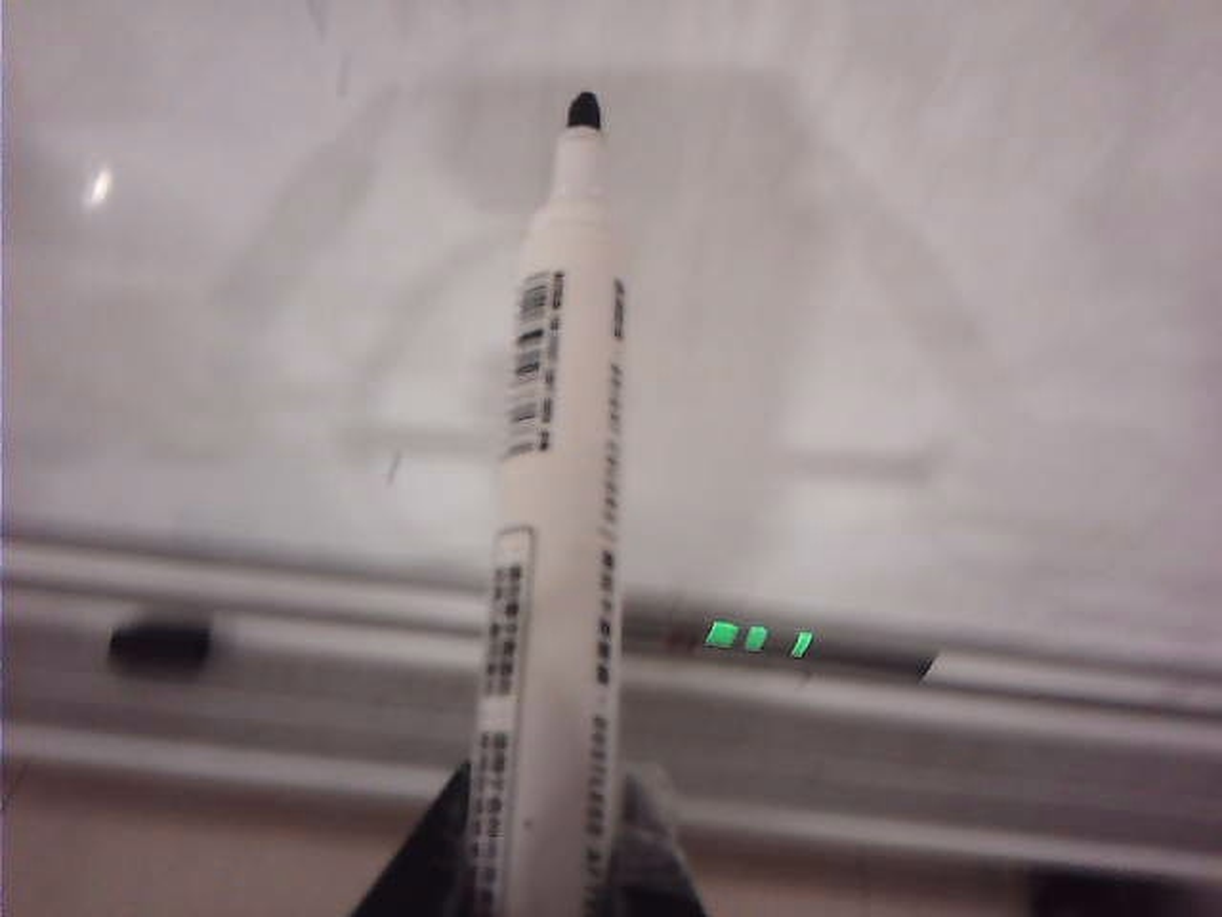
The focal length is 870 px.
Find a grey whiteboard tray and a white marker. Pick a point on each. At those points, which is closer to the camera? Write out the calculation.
Grey whiteboard tray: pixel (993, 746), depth ≈ 35.1 cm
White marker: pixel (556, 497), depth ≈ 9.3 cm
Comparison: 9.3 < 35.1
Closer: white marker
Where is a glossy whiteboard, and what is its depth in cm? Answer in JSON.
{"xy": [917, 287], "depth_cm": 21.8}
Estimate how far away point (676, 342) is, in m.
0.24
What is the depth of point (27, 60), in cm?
19.0
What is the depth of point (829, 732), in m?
0.35
